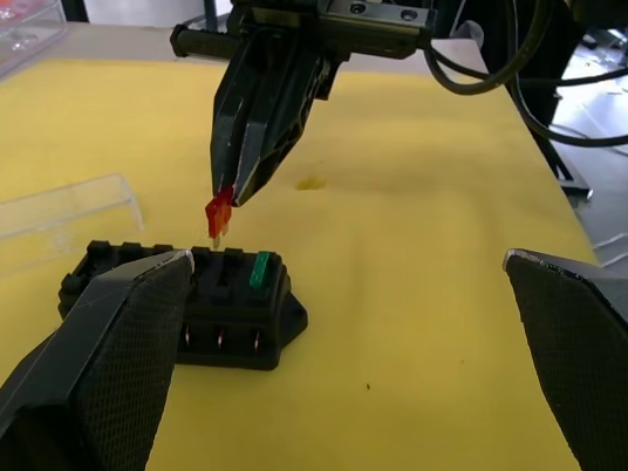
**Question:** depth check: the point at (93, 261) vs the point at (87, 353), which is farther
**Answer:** point at (93, 261)

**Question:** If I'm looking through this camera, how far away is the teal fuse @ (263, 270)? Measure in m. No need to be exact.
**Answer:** 0.18

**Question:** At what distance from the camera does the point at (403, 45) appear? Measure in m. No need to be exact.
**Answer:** 0.18

